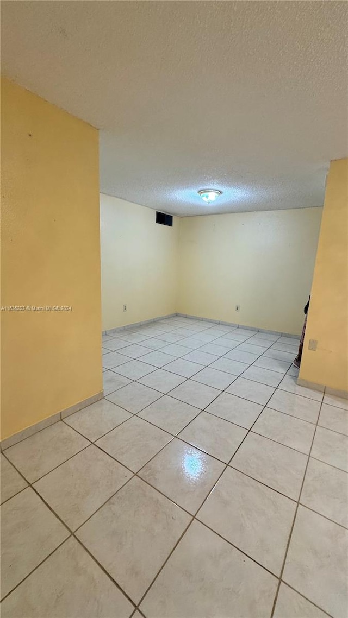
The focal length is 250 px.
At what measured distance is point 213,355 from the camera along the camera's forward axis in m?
3.48

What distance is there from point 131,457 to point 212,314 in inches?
155

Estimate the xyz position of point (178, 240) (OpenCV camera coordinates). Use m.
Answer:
(0.10, -1.54, 5.52)

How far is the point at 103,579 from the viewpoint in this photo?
1.03 metres

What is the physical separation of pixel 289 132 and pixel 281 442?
2.30 metres

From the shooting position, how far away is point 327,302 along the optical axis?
2422 millimetres

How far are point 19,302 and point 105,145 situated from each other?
1.53 metres

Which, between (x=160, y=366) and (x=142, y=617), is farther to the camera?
(x=160, y=366)

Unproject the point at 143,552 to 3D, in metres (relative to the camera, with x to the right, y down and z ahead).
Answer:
(-0.14, 1.11, 1.12)

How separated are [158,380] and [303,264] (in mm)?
3174

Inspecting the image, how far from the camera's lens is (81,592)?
0.98 m

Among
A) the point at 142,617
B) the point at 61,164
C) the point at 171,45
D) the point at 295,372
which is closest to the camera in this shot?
the point at 142,617

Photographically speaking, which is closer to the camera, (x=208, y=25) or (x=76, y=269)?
(x=208, y=25)

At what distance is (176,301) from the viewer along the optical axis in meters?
5.82

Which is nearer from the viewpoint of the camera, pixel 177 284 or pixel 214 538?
pixel 214 538

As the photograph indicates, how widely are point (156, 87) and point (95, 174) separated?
2.59 feet

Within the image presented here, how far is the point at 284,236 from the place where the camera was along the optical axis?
4.28m

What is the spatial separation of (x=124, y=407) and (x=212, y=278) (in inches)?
141

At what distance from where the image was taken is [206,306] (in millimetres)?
5367

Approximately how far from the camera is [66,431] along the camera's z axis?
1.87m

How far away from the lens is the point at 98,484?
145 cm

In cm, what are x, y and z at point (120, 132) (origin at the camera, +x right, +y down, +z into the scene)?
(-42, -138, 191)

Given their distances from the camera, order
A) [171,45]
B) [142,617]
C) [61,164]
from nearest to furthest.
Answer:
[142,617] → [171,45] → [61,164]
